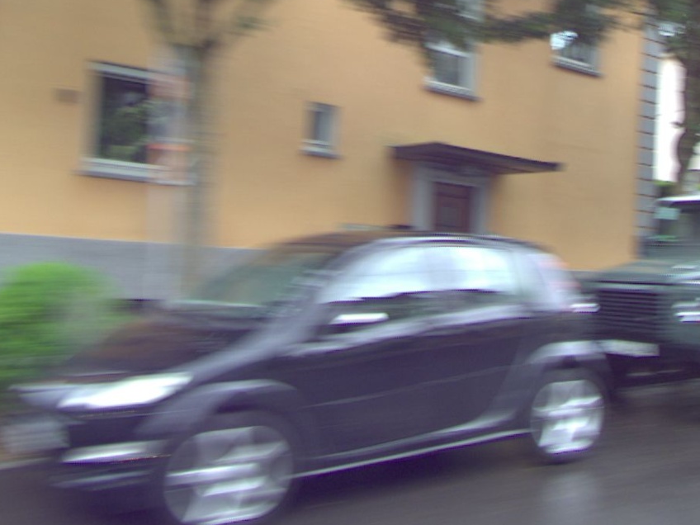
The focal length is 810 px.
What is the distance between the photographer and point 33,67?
9.28m

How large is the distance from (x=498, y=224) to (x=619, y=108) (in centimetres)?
386

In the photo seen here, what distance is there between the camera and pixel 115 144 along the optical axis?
40.4 feet

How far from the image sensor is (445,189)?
13.0 metres

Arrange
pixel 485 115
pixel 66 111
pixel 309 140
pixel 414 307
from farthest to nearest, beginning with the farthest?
pixel 485 115 → pixel 309 140 → pixel 66 111 → pixel 414 307

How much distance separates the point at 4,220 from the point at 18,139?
3.00 feet

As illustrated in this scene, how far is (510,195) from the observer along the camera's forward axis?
45.7 ft

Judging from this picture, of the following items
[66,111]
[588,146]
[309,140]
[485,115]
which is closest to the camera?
[66,111]

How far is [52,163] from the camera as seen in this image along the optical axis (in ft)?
31.1

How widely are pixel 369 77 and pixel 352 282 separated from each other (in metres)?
6.81

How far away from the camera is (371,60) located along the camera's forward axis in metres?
12.0

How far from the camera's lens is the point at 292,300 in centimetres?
602

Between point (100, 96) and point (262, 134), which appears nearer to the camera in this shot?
point (262, 134)

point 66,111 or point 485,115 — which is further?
point 485,115

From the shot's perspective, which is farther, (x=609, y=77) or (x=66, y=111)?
(x=609, y=77)

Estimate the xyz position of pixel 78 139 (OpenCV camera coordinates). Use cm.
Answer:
(-329, -142, 961)

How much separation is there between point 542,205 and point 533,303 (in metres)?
9.45

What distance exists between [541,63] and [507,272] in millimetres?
9492

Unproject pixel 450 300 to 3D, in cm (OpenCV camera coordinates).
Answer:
(70, 25, 578)

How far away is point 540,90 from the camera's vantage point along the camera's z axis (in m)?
14.2

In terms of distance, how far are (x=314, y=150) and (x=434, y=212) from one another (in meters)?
2.33

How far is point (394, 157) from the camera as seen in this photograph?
12394 mm

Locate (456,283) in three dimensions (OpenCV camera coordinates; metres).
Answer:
(0.77, 0.14, 5.97)
